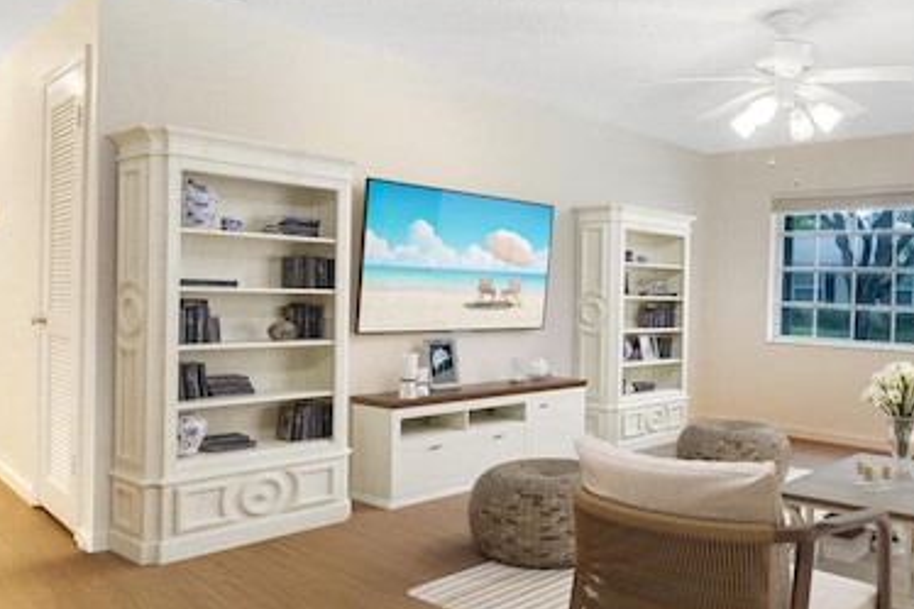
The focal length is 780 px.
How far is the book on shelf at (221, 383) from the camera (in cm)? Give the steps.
Edges: (178, 388), (253, 383)
True size: about 36.8 cm
Size in the image = sqrt((253 - 178)^2 + (388 - 383)^2) = 75 px
Distance from the camera = focal length * true size / size in the image = 780 * 36.8 / 75 = 382.7 cm
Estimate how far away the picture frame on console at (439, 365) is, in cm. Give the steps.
Edges: (438, 337), (444, 387)
True size: about 33.9 cm
Size in the image = sqrt((444 - 438)^2 + (387 - 337)^2) = 50 px
Distance from the camera = focal length * true size / size in the image = 780 * 33.9 / 50 = 528.8 cm
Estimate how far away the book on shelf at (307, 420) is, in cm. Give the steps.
Edges: (276, 421), (333, 421)
True size: about 31.6 cm
Size in the image = 333 - 276 = 57 px
Distance from the camera = focal length * true size / size in the image = 780 * 31.6 / 57 = 432.4 cm
